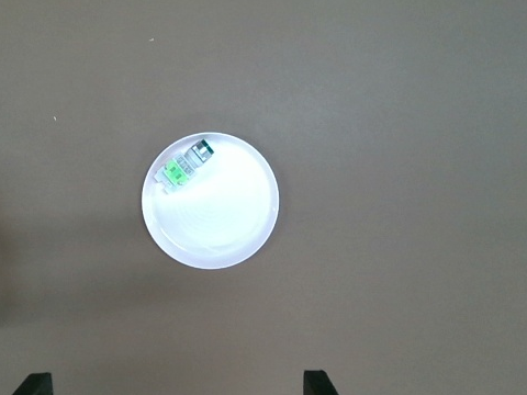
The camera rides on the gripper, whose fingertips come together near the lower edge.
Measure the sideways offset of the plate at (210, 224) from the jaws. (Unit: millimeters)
right 20 mm
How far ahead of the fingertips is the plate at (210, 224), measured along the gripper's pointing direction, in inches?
17.0 in
